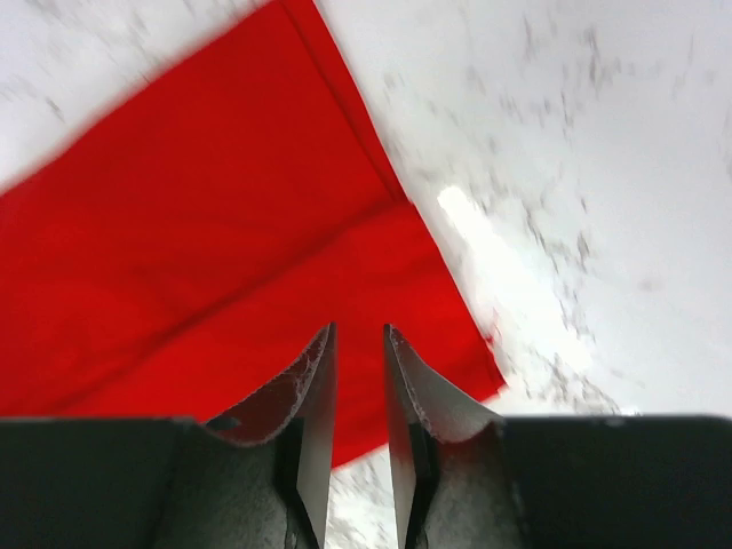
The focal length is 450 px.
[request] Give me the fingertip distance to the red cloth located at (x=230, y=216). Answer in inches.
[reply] 4.6 inches
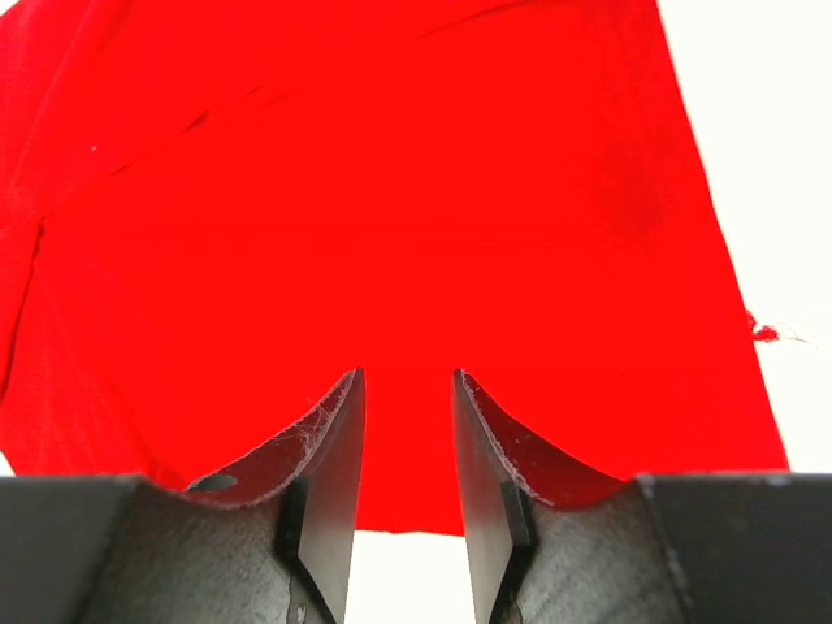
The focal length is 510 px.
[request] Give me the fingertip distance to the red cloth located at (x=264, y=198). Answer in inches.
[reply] 6.2 inches
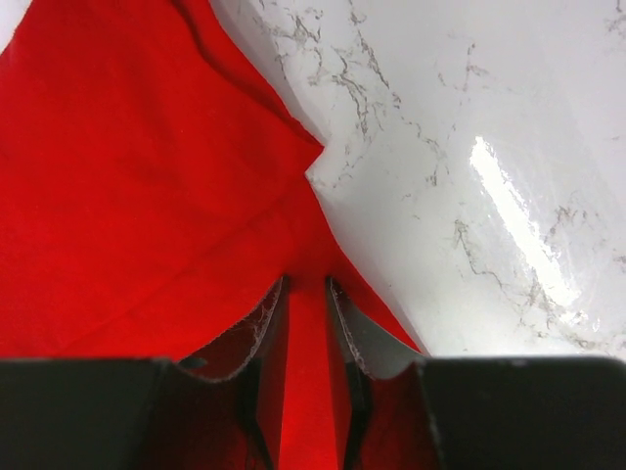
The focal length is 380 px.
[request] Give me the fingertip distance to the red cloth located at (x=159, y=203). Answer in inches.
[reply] 2.7 inches
